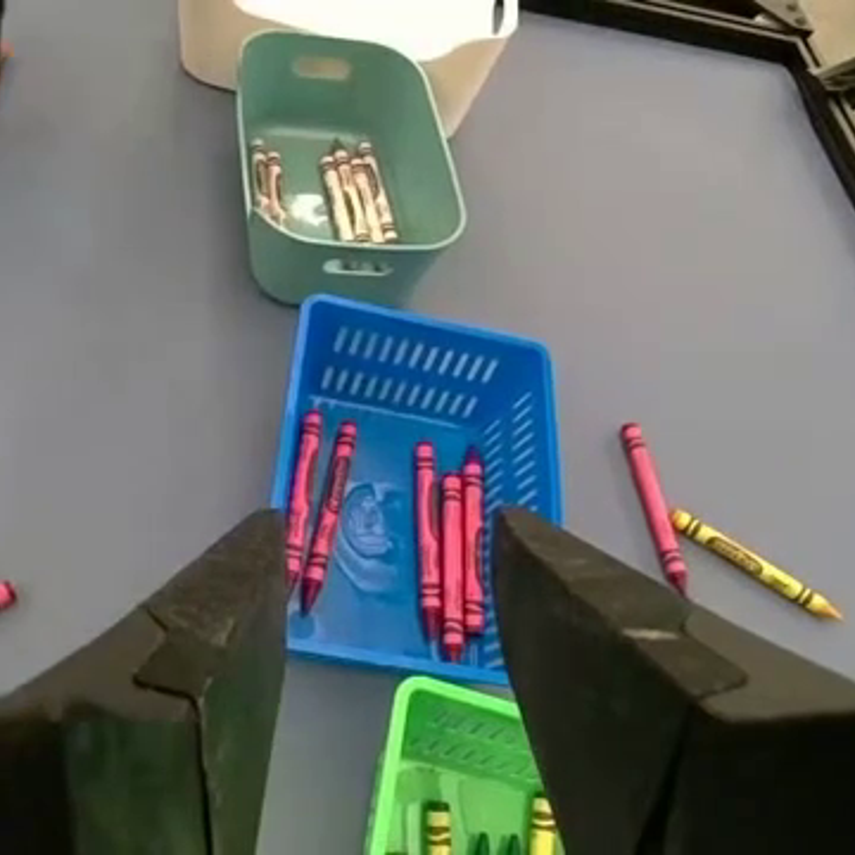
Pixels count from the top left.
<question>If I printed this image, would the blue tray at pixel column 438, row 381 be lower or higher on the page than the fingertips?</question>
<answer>higher</answer>
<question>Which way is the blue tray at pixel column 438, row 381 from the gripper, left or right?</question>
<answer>right</answer>
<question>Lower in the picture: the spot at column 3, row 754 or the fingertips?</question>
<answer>the spot at column 3, row 754</answer>
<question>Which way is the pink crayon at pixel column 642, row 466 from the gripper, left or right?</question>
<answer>right</answer>
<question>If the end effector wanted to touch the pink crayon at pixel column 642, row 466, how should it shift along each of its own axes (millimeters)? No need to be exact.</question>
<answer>152 right, 98 down and 255 forward</answer>
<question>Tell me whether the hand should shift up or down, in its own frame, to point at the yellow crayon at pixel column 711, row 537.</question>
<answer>down</answer>
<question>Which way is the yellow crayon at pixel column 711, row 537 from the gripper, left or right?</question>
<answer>right</answer>
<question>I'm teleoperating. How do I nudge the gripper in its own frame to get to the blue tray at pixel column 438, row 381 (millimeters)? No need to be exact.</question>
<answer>46 right, 51 down and 247 forward</answer>
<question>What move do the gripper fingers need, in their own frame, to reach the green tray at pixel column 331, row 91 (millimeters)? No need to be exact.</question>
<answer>1 left, 80 up and 388 forward</answer>
